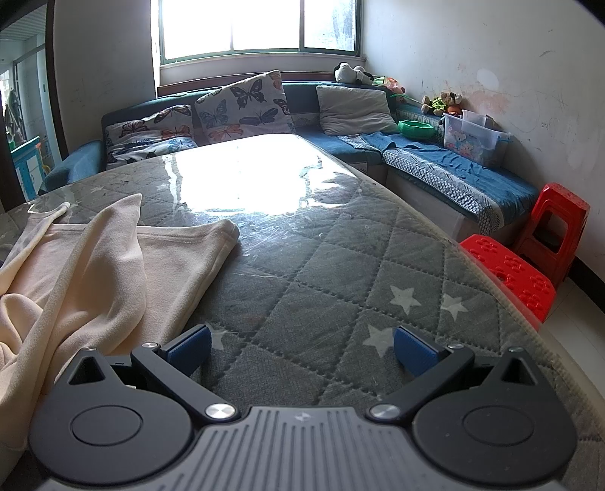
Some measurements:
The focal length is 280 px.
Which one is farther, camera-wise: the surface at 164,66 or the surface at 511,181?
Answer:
The surface at 164,66.
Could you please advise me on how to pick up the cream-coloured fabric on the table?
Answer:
Please pinch a raised fold of the fabric gently and lift it slowly so that it doesn't snag or drag.
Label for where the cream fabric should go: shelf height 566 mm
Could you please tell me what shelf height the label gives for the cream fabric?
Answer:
The label gives a shelf height of 566 mm.
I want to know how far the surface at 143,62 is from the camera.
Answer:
Around 53.1 inches.
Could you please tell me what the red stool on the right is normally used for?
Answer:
It is normally used for sitting on.
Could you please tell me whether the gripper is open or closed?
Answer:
It is open.
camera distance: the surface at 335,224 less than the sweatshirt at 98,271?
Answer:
No.
